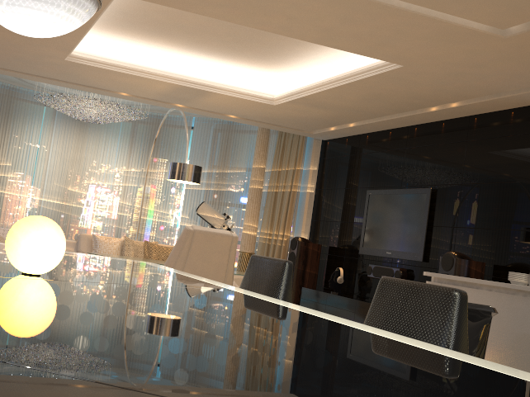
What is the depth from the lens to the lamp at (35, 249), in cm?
154.5
